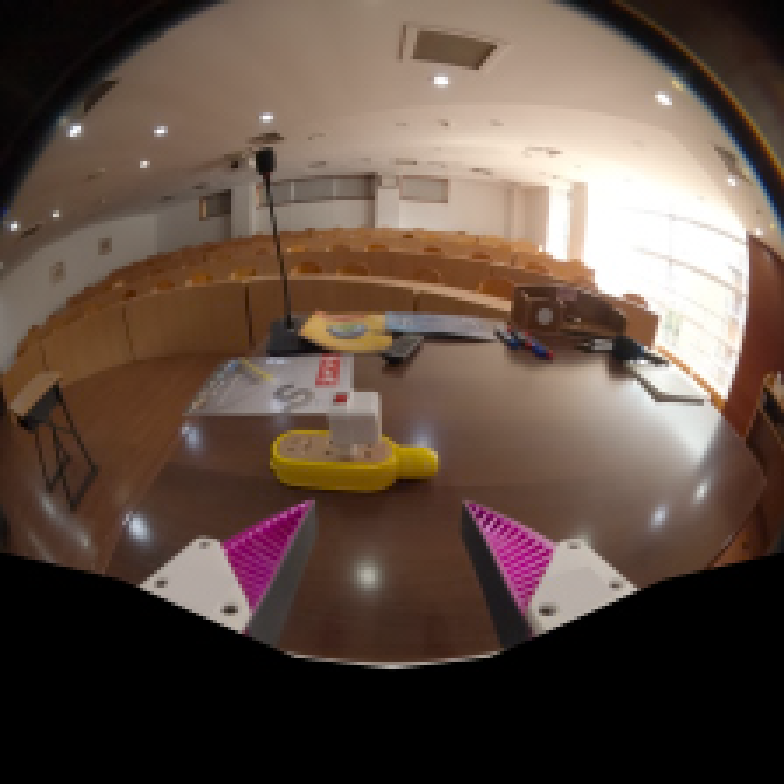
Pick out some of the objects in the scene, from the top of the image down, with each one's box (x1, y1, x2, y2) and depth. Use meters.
1. black gooseneck microphone: [256, 147, 318, 357]; 0.631 m
2. black remote control: [382, 332, 424, 364]; 0.615 m
3. black gooseneck microphone: [612, 336, 668, 364]; 0.672 m
4. yellow power strip: [270, 430, 438, 494]; 0.302 m

